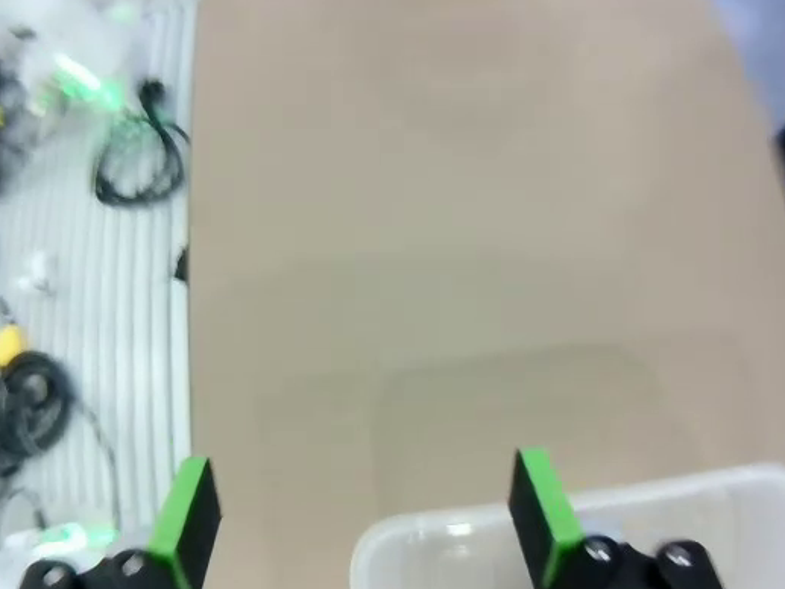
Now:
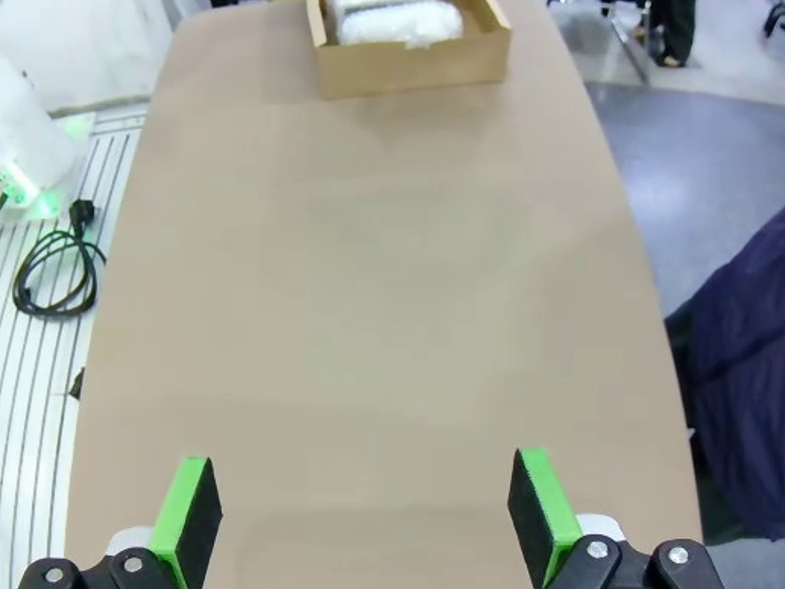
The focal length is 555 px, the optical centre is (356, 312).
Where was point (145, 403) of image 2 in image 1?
[258, 273]
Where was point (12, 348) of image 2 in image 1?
[105, 244]
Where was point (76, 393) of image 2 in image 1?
[181, 276]
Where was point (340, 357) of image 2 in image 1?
[460, 199]
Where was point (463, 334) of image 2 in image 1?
[585, 165]
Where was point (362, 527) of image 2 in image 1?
[502, 376]
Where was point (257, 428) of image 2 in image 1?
[382, 283]
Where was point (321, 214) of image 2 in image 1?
[415, 53]
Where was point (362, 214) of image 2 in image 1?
[459, 49]
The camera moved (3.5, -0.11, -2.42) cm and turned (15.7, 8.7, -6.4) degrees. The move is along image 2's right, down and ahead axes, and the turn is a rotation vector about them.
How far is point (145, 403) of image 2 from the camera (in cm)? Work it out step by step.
Match in image 1: (258, 273)
Lens distortion: too large to triangulate
Depth by eye ≈ 50.7 cm
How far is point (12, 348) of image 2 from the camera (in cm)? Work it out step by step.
Match in image 1: (105, 244)
Lens distortion: too large to triangulate
Depth by eye ≈ 69.5 cm
